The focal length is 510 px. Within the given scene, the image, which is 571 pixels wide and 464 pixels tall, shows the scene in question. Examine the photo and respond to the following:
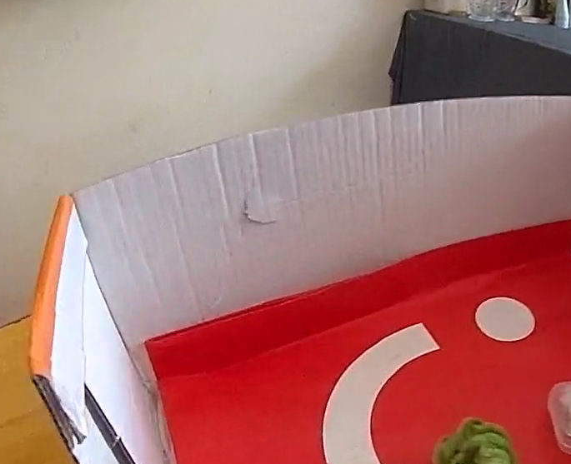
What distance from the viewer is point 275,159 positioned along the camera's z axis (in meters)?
0.218

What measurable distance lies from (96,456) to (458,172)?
0.668 ft

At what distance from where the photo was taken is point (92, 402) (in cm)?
13.4

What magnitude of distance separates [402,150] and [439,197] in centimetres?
3.4

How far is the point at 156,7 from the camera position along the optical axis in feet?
3.393

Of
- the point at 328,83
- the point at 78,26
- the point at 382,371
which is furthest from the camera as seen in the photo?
the point at 328,83

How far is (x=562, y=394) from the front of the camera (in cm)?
18.4

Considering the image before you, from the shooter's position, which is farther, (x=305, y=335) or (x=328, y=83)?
(x=328, y=83)

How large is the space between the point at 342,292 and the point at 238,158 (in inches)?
3.33

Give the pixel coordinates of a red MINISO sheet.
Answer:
(256, 430)

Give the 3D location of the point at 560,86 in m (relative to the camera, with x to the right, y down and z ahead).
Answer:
(0.446, -0.279, 0.767)

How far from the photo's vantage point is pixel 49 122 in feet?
3.494

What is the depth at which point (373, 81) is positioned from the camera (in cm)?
128.4

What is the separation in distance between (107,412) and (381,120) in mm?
163

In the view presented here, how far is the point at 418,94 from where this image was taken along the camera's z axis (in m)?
1.210

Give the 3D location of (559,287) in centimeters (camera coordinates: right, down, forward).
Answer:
(15.4, 2.6, 26.0)

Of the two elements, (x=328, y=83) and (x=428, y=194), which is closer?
(x=428, y=194)

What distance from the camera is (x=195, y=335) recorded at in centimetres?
23.1
